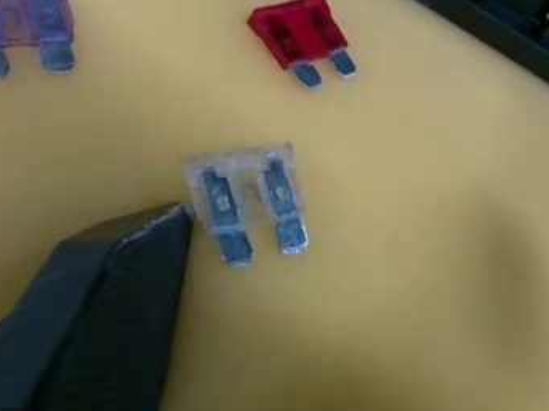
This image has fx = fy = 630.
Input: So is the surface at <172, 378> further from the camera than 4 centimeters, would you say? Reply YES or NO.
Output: YES
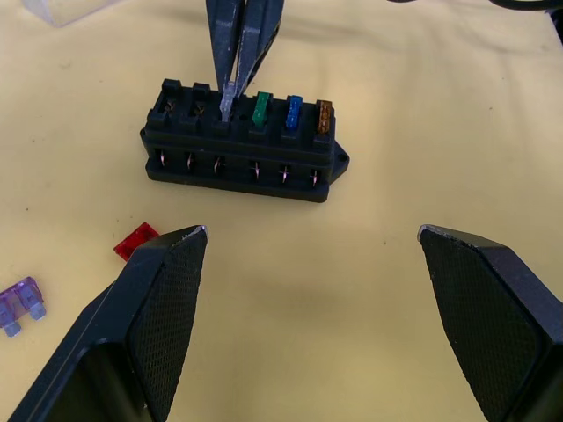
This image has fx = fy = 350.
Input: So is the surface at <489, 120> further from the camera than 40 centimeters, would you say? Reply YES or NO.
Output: NO
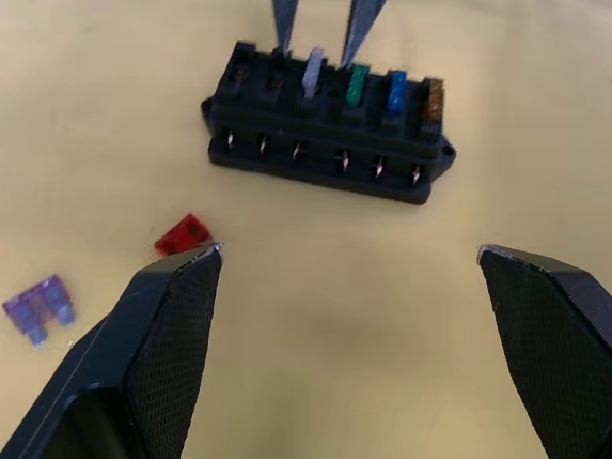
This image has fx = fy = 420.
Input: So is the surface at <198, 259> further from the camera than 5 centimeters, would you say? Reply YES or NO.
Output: YES
